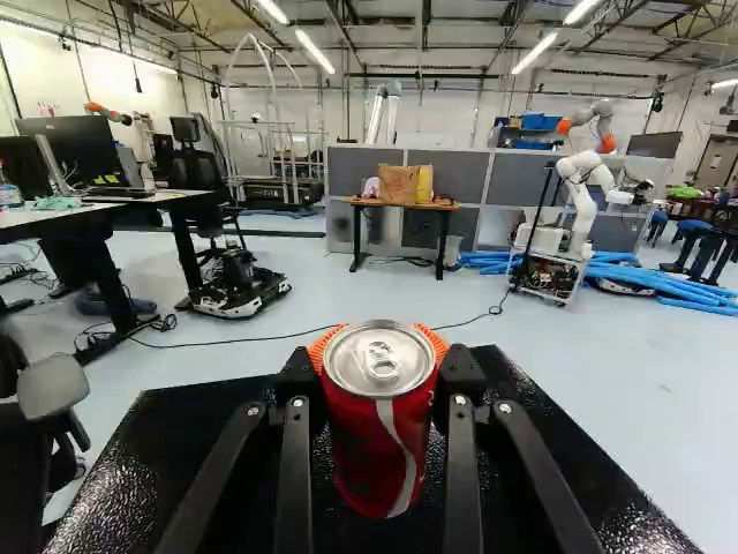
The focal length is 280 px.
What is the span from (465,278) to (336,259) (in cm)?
145.7

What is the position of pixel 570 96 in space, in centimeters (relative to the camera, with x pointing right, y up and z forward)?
(465.1, 470.8, 657.6)

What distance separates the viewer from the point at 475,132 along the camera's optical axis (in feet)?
22.20

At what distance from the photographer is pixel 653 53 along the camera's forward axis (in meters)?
5.88

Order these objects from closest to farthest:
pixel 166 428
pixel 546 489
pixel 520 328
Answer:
pixel 546 489 < pixel 166 428 < pixel 520 328

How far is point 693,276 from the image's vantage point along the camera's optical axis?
2.60 metres

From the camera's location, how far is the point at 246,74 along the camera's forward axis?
253.98 inches

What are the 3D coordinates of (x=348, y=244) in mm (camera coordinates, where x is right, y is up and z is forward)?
(-378, 548, 3356)

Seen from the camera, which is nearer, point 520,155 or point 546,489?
point 546,489

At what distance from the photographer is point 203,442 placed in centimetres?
26.0

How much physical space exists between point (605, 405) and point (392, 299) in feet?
4.93

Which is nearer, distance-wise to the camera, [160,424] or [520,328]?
[160,424]

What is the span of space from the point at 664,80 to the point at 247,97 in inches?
387.57

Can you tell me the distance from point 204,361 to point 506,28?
27.255 feet

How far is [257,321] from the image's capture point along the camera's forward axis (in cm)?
191.8

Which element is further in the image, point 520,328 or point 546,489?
point 520,328

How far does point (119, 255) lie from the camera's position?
9.818 feet

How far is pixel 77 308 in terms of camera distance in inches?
76.76

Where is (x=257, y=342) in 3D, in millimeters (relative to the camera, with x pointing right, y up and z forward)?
(-755, -328, 1700)

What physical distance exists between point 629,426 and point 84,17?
923.2cm

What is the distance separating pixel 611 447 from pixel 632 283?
2.09 meters

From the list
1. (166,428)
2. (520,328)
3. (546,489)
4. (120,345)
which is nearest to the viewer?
(546,489)

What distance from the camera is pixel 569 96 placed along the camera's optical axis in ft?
21.57
